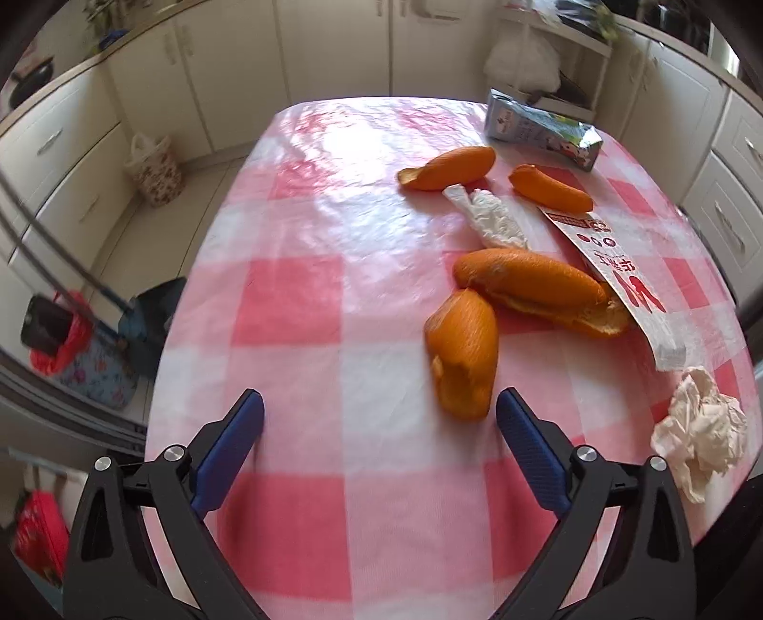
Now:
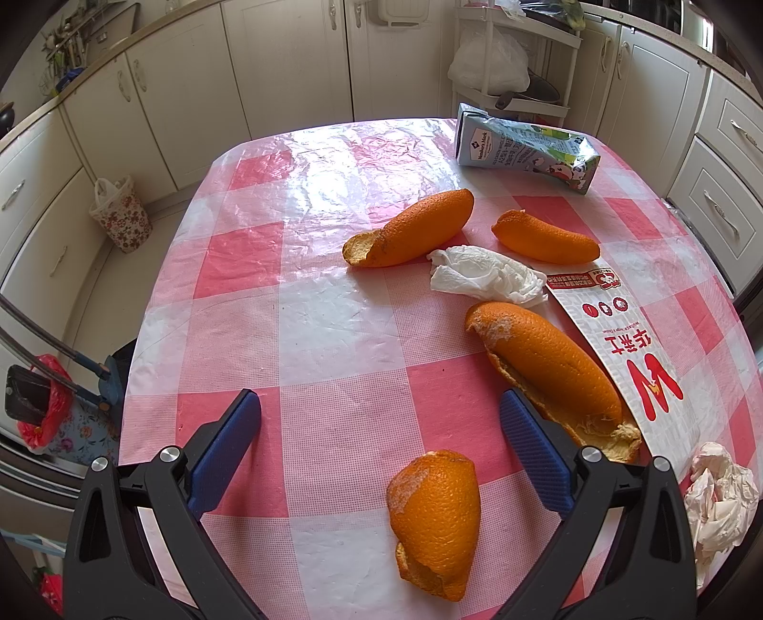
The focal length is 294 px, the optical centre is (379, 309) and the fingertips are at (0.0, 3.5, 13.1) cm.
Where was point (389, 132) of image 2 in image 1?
[430, 107]
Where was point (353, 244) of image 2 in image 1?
[403, 173]
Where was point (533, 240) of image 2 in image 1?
[539, 187]
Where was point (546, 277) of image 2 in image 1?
[548, 214]
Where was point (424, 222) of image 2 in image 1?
[458, 162]
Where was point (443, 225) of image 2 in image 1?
[471, 169]
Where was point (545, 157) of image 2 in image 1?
[556, 136]
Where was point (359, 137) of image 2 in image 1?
[405, 108]
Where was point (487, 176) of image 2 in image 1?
[508, 147]
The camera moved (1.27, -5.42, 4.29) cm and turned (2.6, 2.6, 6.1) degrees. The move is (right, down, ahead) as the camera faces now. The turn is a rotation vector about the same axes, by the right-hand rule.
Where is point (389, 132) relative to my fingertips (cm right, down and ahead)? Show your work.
Same point in image 1: (430, 107)
Lens distortion: too large to triangulate
Depth by eye ~ 25.6 cm
Right of the camera ~ 1.0 cm
Down from the camera ~ -17.7 cm
Offset = (right, down, depth) - fingertips = (1.0, -17.7, 25.6) - (0.0, 3.5, 13.1) = (1.0, -21.2, 12.5) cm
Between the fingers? no
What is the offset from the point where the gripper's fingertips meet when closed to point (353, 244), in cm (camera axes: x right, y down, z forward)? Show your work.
Same point in image 1: (403, 173)
Lens distortion: too large to triangulate
Depth by eye ~ 15.6 cm
Right of the camera = (x - centre x) * depth / focal length = (353 - 379) * 15.6 / 294 = -1.4 cm
Down from the camera = (y - centre y) * depth / focal length = (244 - 309) * 15.6 / 294 = -3.4 cm
Offset = (right, down, depth) - fingertips = (-1.4, -3.4, 15.6) - (0.0, 3.5, 13.1) = (-1.4, -6.9, 2.5) cm
Between the fingers? no
